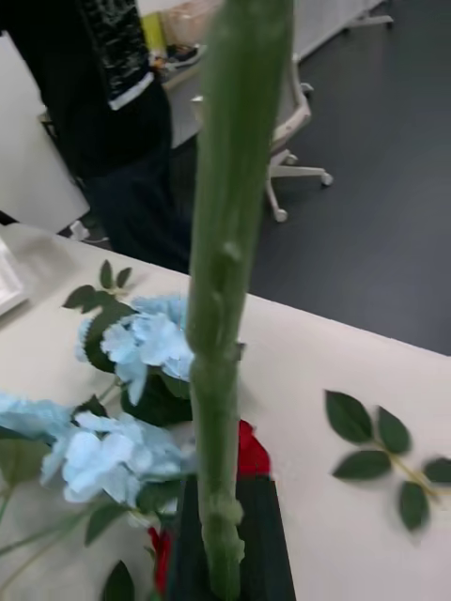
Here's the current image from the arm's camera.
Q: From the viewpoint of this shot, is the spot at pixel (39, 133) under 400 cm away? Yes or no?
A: Yes.
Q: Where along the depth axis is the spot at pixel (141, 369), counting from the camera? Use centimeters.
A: Approx. 41.3 cm.
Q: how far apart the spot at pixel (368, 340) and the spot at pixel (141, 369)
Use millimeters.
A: Approx. 289 mm.
